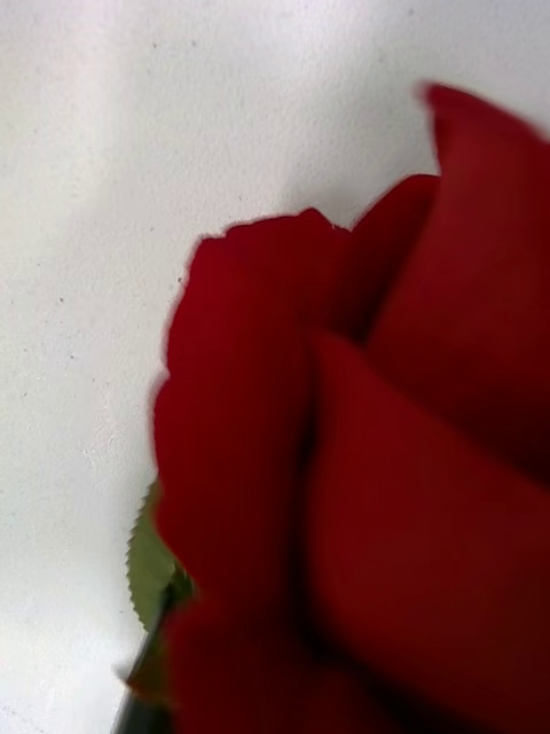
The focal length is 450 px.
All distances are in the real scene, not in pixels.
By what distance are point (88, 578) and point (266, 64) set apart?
103 millimetres

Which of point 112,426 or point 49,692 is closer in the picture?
point 112,426

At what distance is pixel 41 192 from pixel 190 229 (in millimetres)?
23

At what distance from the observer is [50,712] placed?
4.50 inches

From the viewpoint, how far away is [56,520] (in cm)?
9.2

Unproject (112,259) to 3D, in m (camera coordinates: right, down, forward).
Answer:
(-0.025, -0.017, 0.072)

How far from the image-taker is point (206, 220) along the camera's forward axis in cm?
7.0

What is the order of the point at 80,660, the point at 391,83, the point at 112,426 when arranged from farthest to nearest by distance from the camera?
the point at 80,660, the point at 112,426, the point at 391,83

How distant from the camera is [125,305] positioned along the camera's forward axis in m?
0.07

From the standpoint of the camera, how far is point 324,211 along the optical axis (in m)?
0.07

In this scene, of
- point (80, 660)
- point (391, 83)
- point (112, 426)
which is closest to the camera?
point (391, 83)

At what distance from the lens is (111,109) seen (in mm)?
64

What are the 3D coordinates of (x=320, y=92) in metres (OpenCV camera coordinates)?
(0.007, -0.039, 0.064)

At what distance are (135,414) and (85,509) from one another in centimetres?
2.5

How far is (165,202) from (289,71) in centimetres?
2.6

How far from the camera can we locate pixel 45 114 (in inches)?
2.54

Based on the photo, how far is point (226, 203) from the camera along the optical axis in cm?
6.9

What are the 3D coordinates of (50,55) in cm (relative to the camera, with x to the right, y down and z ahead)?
(-3.0, -4.4, 6.2)

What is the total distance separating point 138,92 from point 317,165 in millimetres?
28

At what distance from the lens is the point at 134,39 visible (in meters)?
0.06

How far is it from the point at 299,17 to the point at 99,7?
2.7cm

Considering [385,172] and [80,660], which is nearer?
[385,172]

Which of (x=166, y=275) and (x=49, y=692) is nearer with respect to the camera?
(x=166, y=275)
